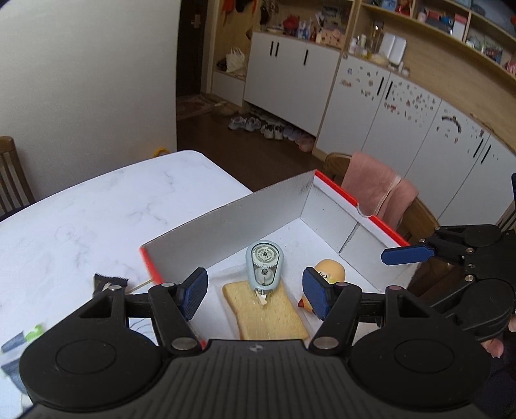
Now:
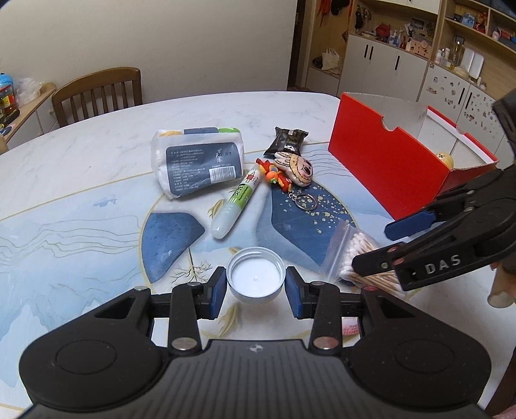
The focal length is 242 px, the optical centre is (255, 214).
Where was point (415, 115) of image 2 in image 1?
[293, 193]
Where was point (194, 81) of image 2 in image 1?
[72, 131]
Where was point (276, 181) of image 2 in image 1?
hidden
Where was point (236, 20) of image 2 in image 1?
[108, 50]
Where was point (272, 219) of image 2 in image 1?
out of view
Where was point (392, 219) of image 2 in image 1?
hidden
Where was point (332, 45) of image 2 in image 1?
[237, 44]
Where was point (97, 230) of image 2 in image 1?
out of view
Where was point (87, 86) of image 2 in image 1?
out of view
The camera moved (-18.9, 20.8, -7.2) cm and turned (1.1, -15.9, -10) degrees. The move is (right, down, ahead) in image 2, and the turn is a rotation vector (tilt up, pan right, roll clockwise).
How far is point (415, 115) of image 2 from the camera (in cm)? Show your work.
In image 1: (293, 193)
Lens distortion: too large to triangulate
Depth ~ 40.9 cm
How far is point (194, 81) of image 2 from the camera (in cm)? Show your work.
In image 1: (72, 131)
Lens distortion: too large to triangulate
Depth ~ 108.5 cm
